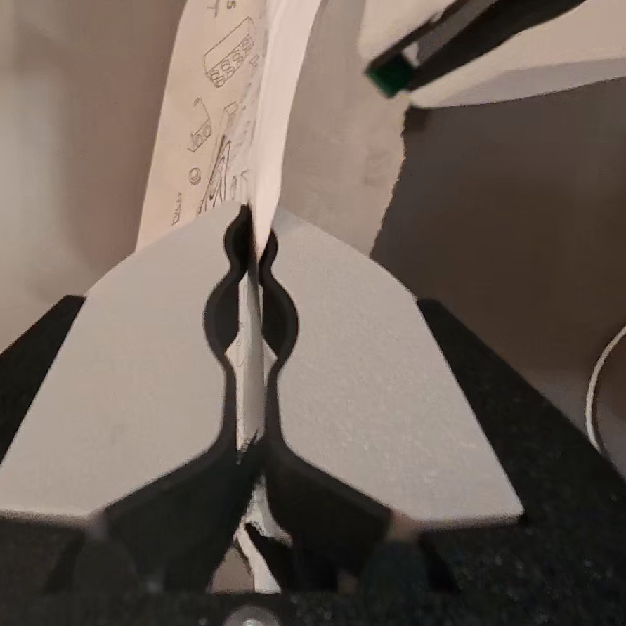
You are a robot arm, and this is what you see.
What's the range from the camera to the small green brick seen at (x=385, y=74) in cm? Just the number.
11
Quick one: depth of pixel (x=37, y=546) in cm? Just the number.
6
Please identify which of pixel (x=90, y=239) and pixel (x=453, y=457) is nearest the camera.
pixel (x=453, y=457)
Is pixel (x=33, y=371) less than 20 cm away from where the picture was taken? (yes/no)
Yes
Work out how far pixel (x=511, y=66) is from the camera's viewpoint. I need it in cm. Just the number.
10
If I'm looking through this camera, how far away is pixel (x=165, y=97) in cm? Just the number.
23
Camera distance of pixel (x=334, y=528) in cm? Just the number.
7
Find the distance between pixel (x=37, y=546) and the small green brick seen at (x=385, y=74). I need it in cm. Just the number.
10
